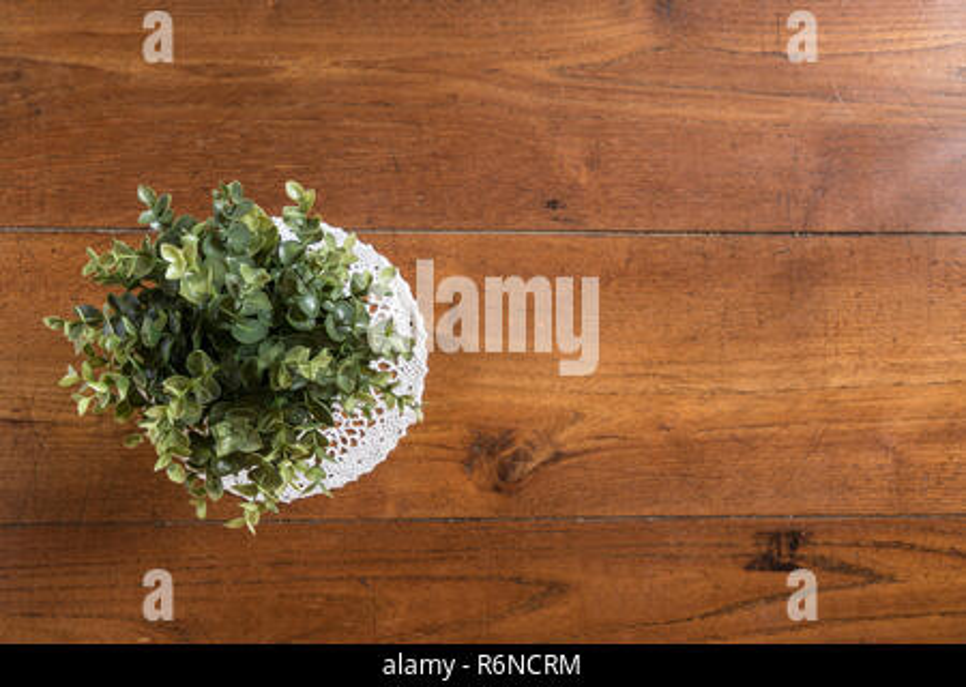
the potted plant near 243,348 z distance from camera: 831 millimetres
distance from camera to pixel 915,127: 1130 millimetres
the potted plant near 243,348 / pixel 870,211 distance: 614 millimetres
camera depth of pixel 52,481: 1087 millimetres
viewer distance to pixel 870,211: 1125 millimetres
pixel 52,481 to pixel 915,127 straight line: 855 millimetres
pixel 466,340 depth: 1102 millimetres
